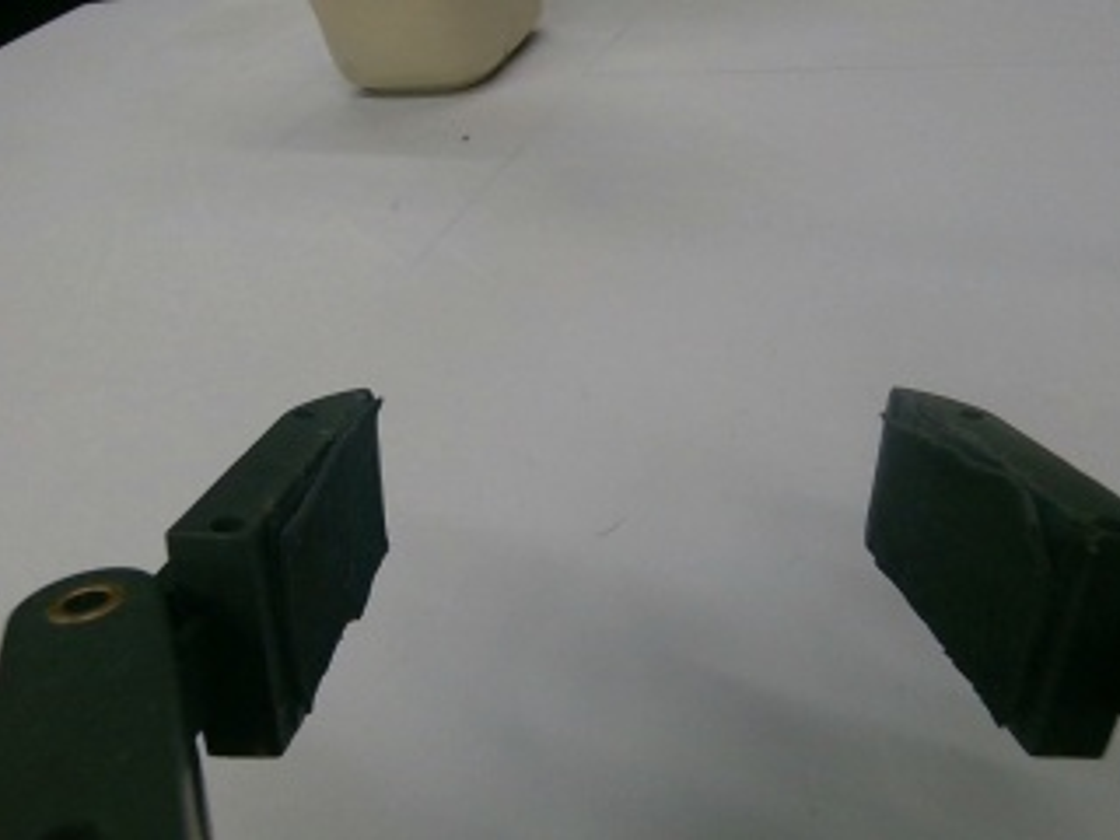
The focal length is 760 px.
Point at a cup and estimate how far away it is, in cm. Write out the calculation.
Location: (421, 40)
Edge pixels: (330, 47), (519, 47)
Size in the image = 519 - 330 = 189 px
Physical size ~ 8.1 cm
Depth = focal length * physical size / size in the image = 760 * 8.1 / 189 = 32.6 cm
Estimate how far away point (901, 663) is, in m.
0.124
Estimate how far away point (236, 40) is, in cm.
45.4
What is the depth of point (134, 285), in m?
0.263
